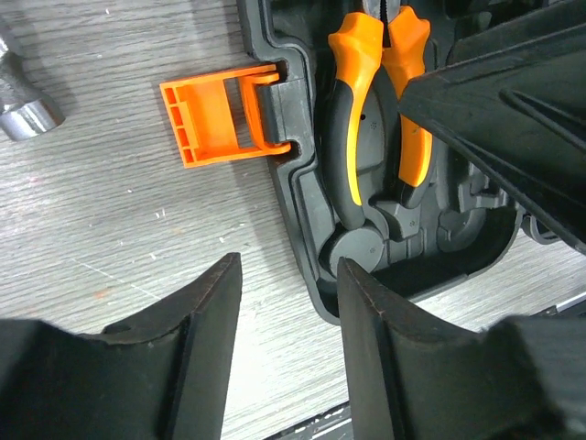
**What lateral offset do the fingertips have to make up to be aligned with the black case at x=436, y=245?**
9.7 centimeters to the right

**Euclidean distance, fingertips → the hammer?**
roughly 10.8 centimeters

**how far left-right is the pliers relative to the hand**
2.6 centimeters to the right

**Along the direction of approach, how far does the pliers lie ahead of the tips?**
roughly 5.6 centimeters

